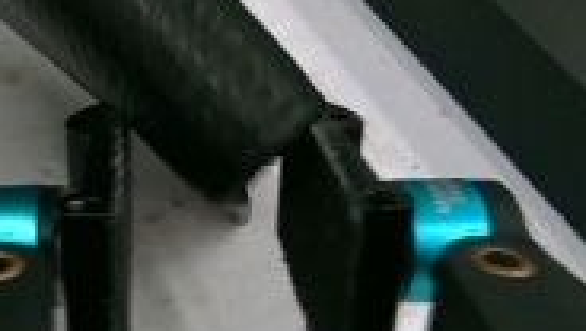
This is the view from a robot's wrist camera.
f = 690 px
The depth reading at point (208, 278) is 15 cm.
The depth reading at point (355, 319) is 9 cm.
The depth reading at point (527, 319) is 7 cm.
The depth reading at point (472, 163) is 19 cm.
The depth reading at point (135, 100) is 11 cm.
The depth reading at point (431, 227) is 9 cm.
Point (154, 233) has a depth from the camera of 15 cm.
